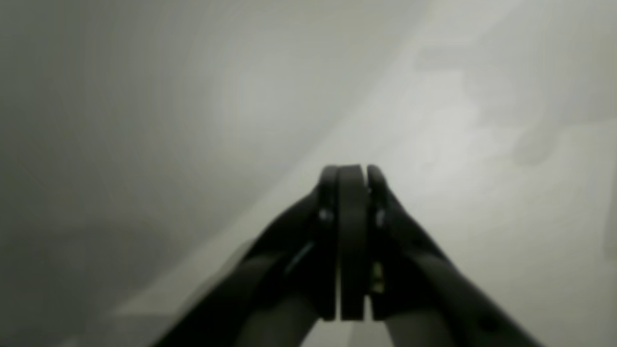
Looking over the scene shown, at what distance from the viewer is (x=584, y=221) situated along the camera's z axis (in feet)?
0.654

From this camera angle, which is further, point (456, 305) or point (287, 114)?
point (287, 114)

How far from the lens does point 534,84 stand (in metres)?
0.214

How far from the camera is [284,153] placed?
22.5 cm

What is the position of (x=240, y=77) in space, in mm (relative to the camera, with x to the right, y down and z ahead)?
(-42, -60, 234)

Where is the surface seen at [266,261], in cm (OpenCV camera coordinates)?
(-0.9, 1.9, 7.8)

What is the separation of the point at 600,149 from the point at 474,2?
0.122m

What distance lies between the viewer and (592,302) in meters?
0.192

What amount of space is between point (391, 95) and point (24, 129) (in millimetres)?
225

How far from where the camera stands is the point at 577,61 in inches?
8.37

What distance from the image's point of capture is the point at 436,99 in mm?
220

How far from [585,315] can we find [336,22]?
23.4 cm

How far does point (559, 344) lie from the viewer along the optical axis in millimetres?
191

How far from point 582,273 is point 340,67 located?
0.193 metres

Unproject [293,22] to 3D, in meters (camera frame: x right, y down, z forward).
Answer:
(-0.009, -0.096, 0.236)

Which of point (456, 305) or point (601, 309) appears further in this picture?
point (601, 309)

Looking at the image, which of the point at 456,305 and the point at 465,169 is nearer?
the point at 456,305

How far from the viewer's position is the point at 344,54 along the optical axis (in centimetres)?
23.0

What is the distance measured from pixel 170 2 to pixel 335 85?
118mm

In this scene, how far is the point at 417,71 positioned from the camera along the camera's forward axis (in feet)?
0.733

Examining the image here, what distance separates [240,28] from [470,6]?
0.147 meters
